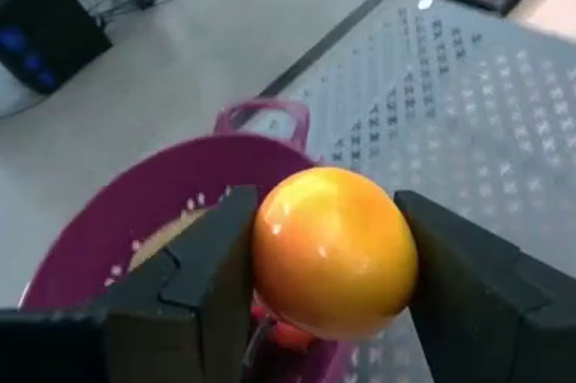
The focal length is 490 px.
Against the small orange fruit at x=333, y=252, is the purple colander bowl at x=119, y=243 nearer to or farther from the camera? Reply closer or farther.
Farther.
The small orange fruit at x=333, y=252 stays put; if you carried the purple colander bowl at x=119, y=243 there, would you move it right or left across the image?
Right.
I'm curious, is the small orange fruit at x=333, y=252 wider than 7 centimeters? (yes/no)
No.
